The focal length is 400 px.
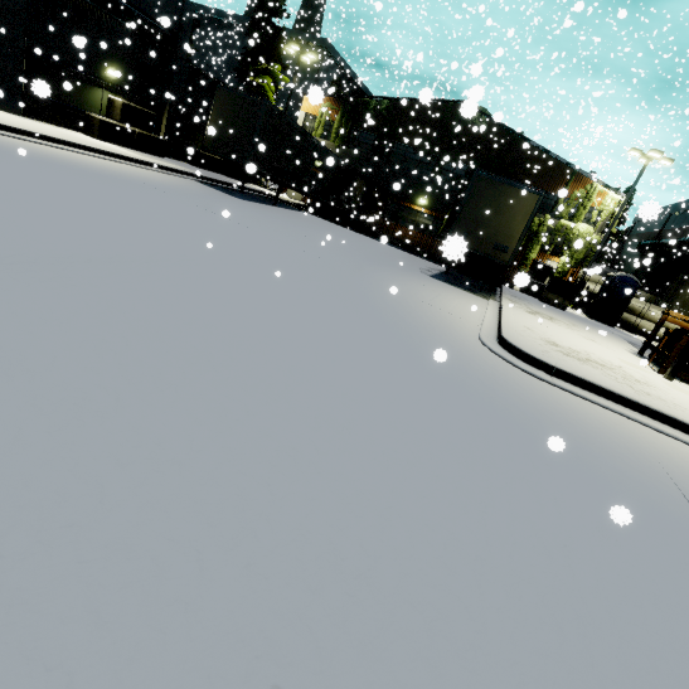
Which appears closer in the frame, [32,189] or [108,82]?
[32,189]

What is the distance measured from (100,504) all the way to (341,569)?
1.29 metres

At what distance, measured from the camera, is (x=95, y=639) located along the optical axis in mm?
1514

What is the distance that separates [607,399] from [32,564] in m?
8.25

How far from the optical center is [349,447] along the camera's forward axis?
3222mm

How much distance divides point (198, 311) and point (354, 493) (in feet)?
9.96

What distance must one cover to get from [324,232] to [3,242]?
14.0 metres

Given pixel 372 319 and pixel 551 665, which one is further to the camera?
pixel 372 319

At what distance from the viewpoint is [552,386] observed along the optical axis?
7146mm

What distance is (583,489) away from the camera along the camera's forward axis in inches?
154

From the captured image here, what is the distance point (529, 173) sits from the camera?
2744 centimetres

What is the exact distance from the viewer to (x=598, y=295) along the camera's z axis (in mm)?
23874

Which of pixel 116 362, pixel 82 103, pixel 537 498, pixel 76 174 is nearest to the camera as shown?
pixel 116 362

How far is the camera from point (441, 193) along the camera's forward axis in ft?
96.9

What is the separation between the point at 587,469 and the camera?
14.4ft

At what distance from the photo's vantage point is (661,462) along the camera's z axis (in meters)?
5.42

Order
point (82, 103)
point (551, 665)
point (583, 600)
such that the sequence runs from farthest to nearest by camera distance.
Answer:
point (82, 103), point (583, 600), point (551, 665)

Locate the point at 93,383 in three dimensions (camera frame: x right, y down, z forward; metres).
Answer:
(-1.79, 0.28, 2.90)

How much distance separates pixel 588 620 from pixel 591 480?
2070 mm

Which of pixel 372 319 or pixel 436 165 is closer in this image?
pixel 372 319

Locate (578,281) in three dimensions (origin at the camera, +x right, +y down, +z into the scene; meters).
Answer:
(17.50, -4.70, 29.88)

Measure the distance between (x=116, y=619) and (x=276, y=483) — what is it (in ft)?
3.66

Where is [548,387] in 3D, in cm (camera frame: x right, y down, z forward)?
(356, 75, 698)
